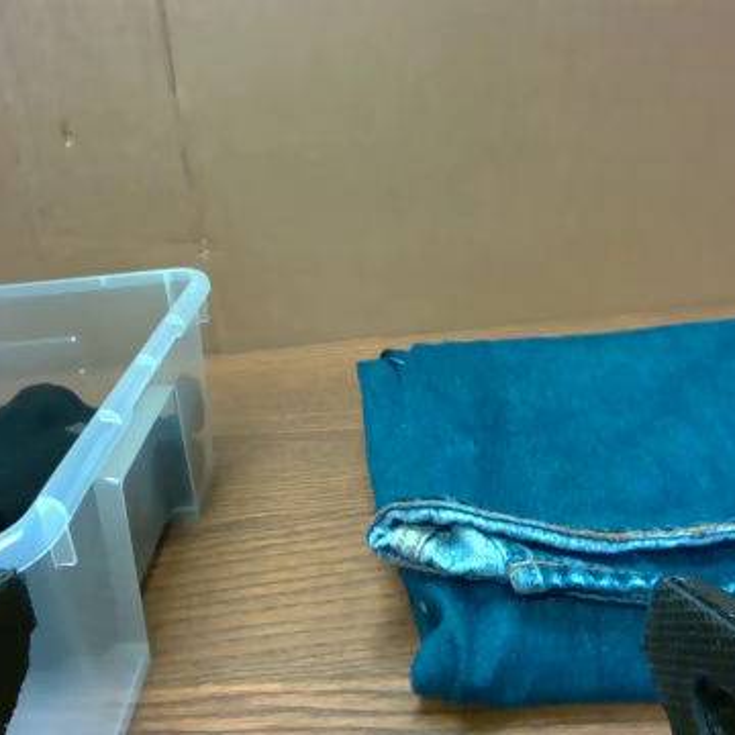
<question>Suppose a camera move to centre the jeans @ (721, 452) is too small. Which side of centre will the jeans @ (721, 452) still be on, right or left?</question>
<answer>Right</answer>
<question>If the camera pans left, does the jeans @ (721, 452) leave the frame earlier or later than whatever is at the centre right now?</question>
<answer>Earlier</answer>
